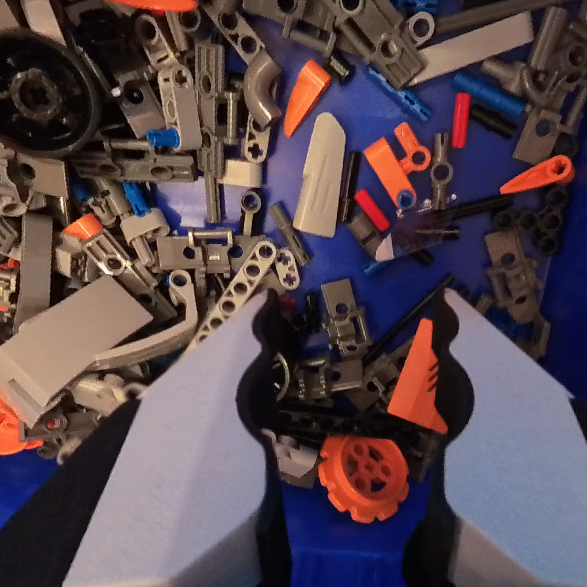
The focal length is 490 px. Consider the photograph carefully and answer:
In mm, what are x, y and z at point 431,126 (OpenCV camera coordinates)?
(48, -53, 163)

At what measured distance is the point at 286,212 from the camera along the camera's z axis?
181mm

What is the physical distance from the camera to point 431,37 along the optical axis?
0.501 ft

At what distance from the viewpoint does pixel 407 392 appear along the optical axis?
0.584 feet

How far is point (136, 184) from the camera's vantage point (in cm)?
18.4

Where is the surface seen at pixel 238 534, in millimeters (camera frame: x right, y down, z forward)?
(-7, 34, 66)

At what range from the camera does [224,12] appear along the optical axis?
0.497 ft

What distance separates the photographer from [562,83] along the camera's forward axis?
14.3 cm

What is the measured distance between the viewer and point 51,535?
7.0 cm

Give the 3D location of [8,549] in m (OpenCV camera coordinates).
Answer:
(-0.038, 0.035, 0.068)

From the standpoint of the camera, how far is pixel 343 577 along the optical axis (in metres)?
0.161

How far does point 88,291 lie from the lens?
17.9 centimetres
